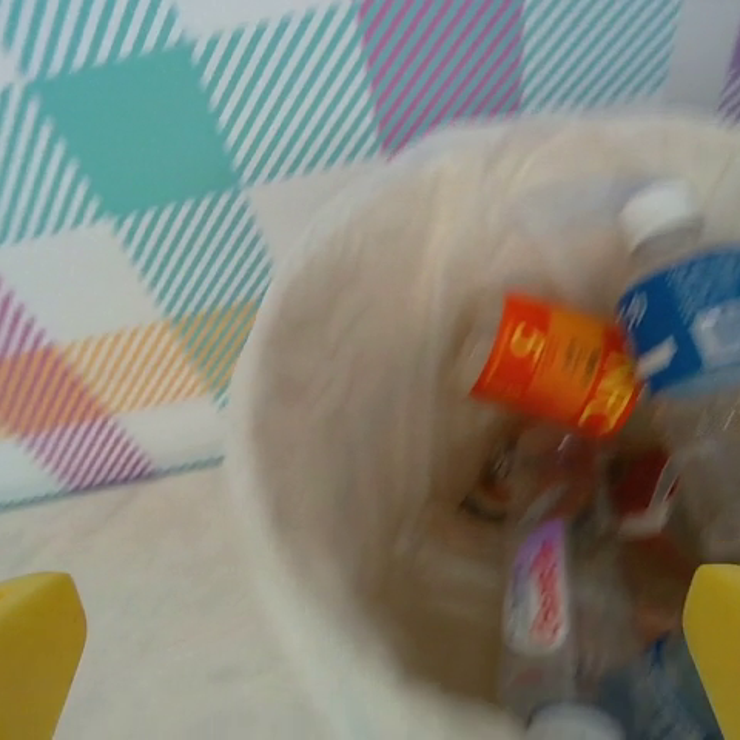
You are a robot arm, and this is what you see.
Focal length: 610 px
Q1. If this photo were flipped horizontally, would the blue-labelled bottle near (703, 316) appear on the right or left side of the gripper?
A1. left

Q2. From the viewpoint of someone facing the lens, which side is the orange-labelled bottle near (552, 363) on when compared to the blue-labelled bottle near (703, 316), right or left?
A2. right

